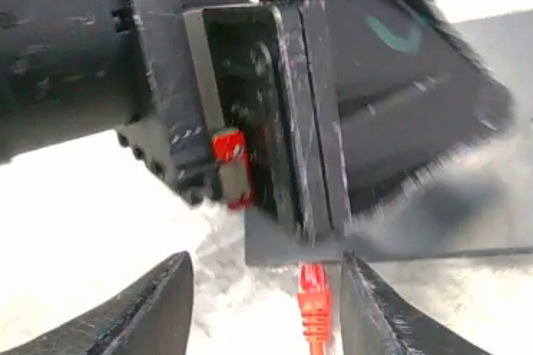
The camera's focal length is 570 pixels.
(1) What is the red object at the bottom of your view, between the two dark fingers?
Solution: A red cable connector
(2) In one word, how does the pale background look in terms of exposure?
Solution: Overexposed
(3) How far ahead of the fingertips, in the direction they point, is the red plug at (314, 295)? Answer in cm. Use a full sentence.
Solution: Looking down the gripper's axis, the fingertips are behind the red plug at (314, 295) by 4.4 centimeters.
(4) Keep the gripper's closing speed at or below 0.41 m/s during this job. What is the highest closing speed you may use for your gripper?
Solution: 0.41 m/s
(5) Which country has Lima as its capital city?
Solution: Lima is the capital city of Peru.
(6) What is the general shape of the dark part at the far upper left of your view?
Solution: It is roughly cylindrical, like a thick tube.
